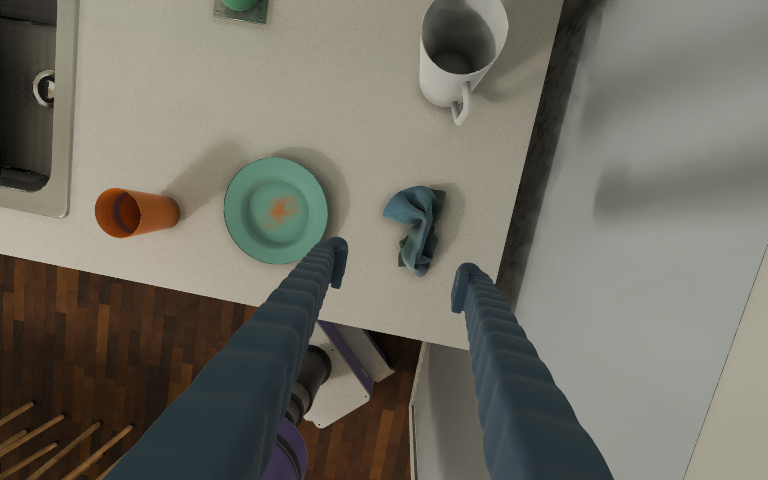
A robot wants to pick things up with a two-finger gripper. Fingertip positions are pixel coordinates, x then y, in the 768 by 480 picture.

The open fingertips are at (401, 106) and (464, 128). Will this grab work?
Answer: No

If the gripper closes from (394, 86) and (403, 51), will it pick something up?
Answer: No

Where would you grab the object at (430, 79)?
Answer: [[415, 74], [476, 96]]

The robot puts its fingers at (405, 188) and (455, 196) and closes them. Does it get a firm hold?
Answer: No

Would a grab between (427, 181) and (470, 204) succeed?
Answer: No

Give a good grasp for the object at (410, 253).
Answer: [[398, 231], [448, 239]]

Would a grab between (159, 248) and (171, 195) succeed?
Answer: No

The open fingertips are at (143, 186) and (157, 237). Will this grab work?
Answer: Yes

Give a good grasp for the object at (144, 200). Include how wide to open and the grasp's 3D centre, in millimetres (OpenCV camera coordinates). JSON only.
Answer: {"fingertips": [[150, 184], [152, 240]], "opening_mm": 89, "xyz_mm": [-373, -43, 462]}

